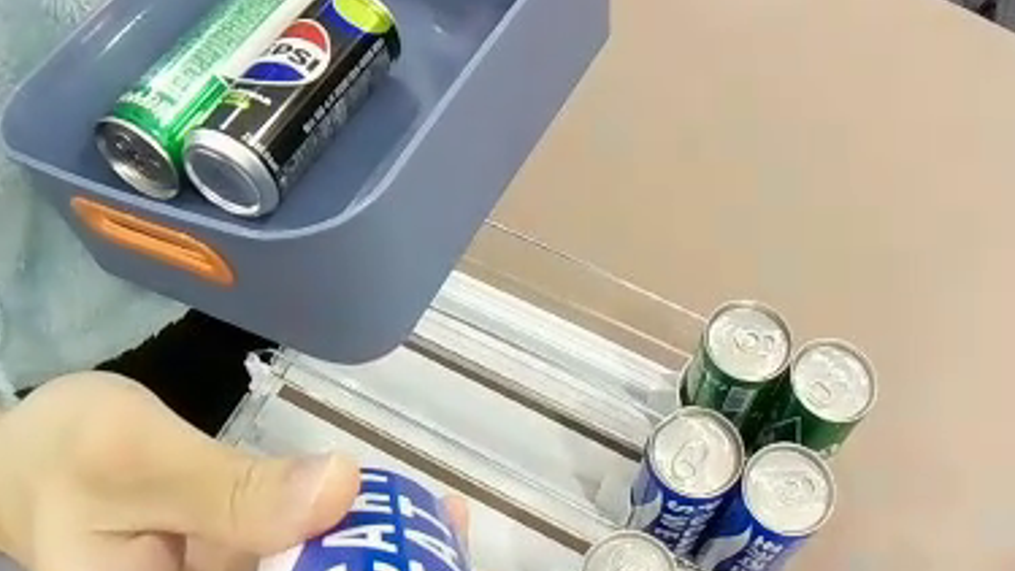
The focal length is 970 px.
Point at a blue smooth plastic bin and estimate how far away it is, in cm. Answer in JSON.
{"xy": [382, 247], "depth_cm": 34.8}
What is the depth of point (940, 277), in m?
0.674
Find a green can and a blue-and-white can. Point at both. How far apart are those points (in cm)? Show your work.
Green can: pixel (826, 393), depth ≈ 49.8 cm
Blue-and-white can: pixel (688, 469), depth ≈ 49.2 cm
Difference in the image plane ≈ 9.4 cm
Depth difference = 49.8 − 49.2 = 0.6 cm
Straight-line distance = √(difference in the image plane² + depth difference²) = √(9.4² + 0.6²) = 9.4 cm
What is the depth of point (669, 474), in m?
0.493
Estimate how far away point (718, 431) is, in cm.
49.9
